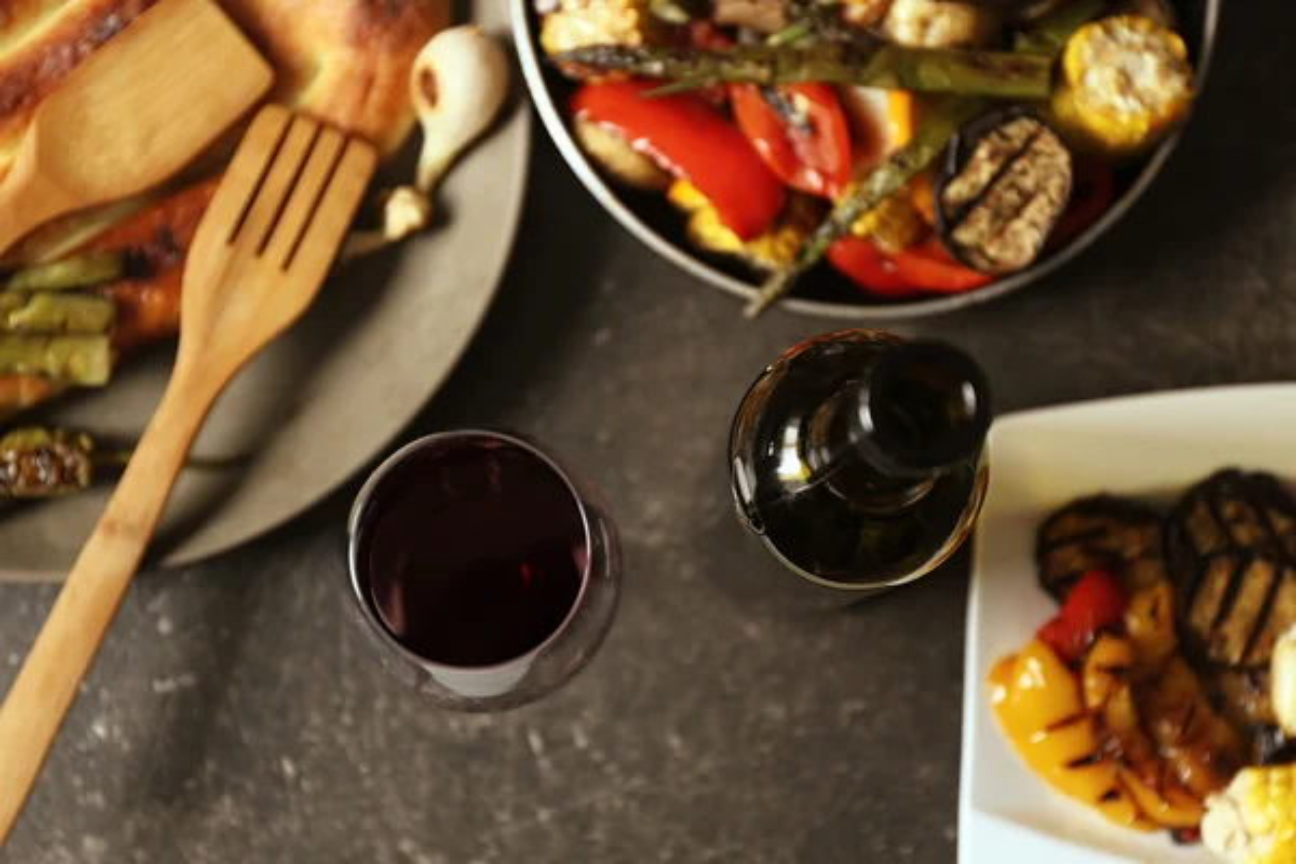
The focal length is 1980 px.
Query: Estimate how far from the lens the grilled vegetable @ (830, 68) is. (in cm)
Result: Approx. 60.1 cm
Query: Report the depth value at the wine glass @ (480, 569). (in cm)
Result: Approx. 57.0 cm
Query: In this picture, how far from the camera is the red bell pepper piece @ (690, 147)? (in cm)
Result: Approx. 61.1 cm
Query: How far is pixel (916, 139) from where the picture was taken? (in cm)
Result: Approx. 60.8 cm
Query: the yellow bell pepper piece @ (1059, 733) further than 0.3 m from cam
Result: Yes
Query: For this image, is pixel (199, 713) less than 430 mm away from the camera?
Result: No
